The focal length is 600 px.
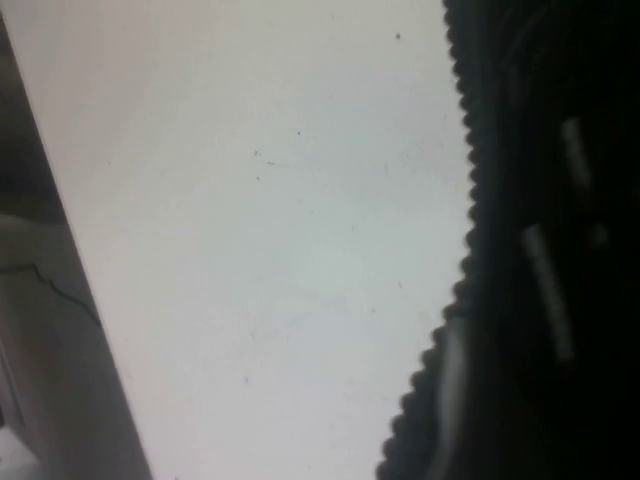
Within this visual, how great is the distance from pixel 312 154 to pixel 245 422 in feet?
0.59

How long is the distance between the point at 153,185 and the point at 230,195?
5.0 centimetres

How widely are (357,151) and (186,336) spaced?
16.8 centimetres

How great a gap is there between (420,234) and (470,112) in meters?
0.10

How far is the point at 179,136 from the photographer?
400 millimetres

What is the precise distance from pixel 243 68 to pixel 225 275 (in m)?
0.14

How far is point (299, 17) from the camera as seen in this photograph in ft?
1.38

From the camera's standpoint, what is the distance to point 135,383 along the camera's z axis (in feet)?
1.24

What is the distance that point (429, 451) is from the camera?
76 millimetres

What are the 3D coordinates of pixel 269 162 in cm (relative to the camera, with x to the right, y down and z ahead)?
(-2.8, -5.7, 40.4)

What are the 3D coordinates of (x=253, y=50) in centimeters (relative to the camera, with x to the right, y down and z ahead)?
(-4.0, -13.4, 41.4)

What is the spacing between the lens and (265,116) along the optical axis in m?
0.41

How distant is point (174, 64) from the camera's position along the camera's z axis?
15.98 inches

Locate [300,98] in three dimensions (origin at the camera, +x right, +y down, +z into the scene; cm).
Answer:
(-0.8, -10.2, 41.3)

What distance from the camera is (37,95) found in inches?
15.46

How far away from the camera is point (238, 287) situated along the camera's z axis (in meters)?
0.39

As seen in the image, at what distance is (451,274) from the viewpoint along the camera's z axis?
1.335 ft

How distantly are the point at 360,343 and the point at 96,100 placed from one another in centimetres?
23.5
